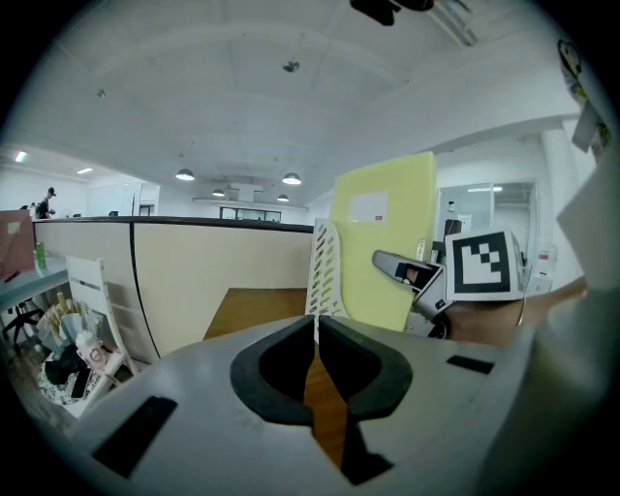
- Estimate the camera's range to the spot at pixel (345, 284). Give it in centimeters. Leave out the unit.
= 27.1
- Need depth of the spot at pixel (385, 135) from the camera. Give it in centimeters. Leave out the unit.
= 200.7
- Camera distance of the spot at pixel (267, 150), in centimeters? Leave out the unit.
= 366.1
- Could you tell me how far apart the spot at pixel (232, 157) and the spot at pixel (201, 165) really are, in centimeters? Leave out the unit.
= 127.9
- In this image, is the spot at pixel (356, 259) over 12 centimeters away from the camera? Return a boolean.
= true
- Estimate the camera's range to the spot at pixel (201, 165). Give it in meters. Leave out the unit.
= 3.836
